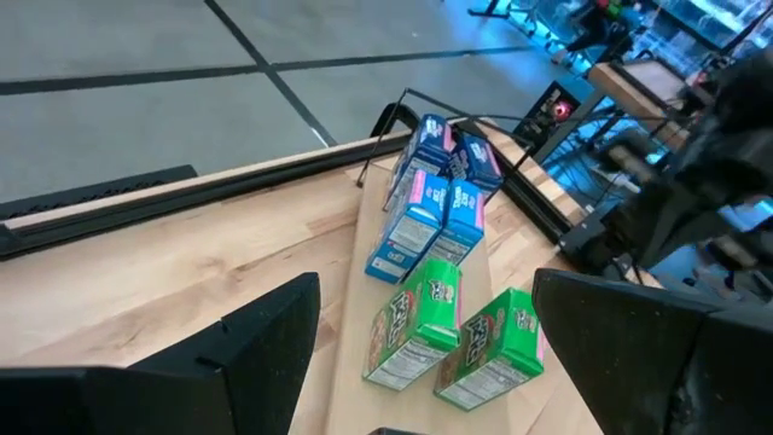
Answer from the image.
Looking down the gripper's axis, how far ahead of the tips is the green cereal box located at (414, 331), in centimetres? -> Around 16.9 cm forward.
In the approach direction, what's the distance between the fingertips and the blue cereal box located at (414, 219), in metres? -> 0.272 m in the pointing direction.
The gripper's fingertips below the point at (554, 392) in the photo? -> No.
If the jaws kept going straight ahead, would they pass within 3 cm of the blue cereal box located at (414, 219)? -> no
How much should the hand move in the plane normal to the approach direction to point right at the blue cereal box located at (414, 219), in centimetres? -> Shift 1.3 cm right and 7.7 cm down.
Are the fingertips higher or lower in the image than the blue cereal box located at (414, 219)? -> In the image, the fingertips appear lower than the blue cereal box located at (414, 219).
